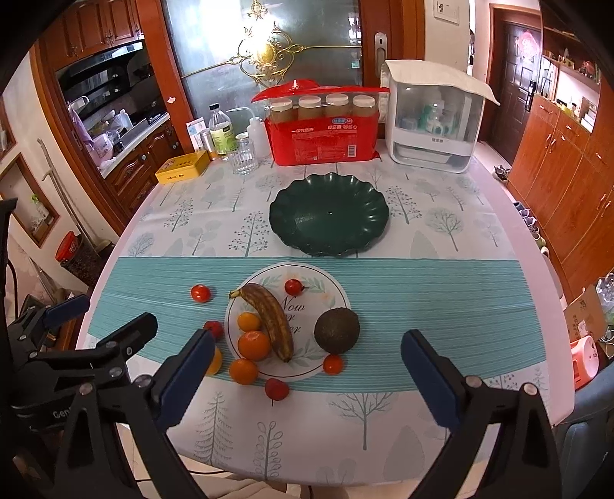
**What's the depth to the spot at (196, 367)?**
8.9 cm

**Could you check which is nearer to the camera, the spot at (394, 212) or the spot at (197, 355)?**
the spot at (197, 355)

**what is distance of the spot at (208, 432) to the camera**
25.6 cm

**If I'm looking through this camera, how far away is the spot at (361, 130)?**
51.1 cm

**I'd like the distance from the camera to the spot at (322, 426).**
25.9 cm

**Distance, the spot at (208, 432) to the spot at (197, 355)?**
28.1 cm

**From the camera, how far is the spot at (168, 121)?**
146.7 cm

